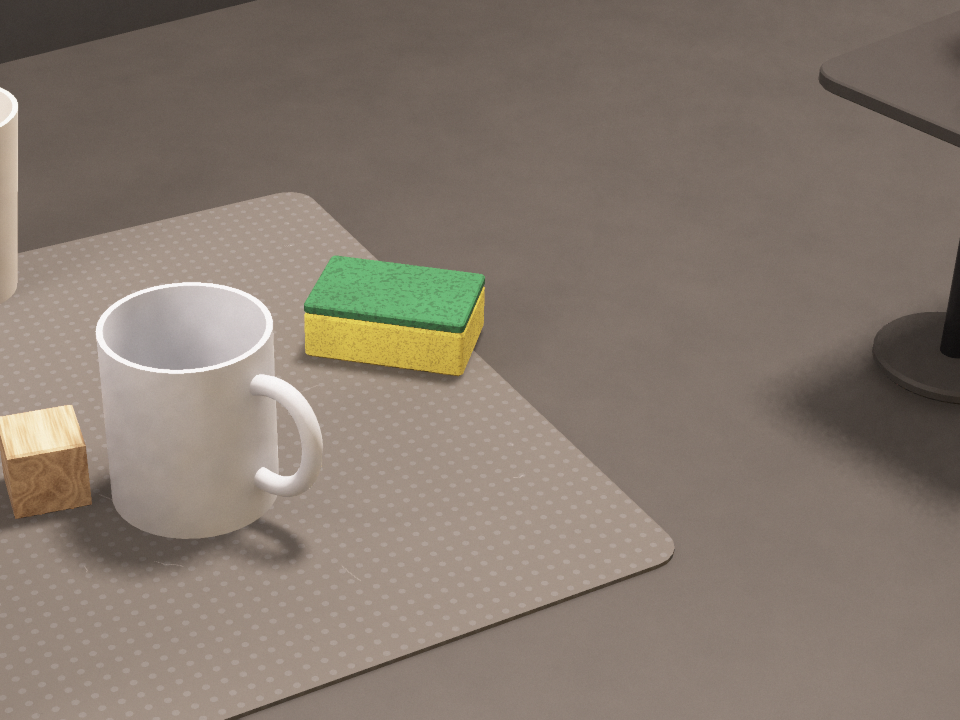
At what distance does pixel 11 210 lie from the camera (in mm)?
1083

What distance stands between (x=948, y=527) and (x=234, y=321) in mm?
369

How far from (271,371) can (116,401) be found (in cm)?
7.4

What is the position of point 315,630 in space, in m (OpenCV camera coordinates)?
(-0.075, 0.123, 0.868)

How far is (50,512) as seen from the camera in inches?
36.92

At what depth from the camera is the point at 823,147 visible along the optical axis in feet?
4.310

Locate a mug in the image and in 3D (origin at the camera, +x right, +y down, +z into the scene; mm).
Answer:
(197,420), at (-131, 28, 888)

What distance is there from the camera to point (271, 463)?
0.936 meters

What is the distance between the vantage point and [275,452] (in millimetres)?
941

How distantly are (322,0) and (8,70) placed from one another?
0.264 metres

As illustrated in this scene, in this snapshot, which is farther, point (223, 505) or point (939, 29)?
point (939, 29)

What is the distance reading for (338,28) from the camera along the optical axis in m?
1.472

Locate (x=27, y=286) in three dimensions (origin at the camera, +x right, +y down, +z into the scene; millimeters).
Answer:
(-266, -43, 1124)

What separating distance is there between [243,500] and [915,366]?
1.271 ft

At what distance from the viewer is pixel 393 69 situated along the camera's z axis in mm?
1408

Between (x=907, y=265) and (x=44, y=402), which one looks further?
(x=907, y=265)

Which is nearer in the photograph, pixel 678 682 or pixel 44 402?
pixel 678 682

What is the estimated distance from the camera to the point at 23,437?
0.927 metres
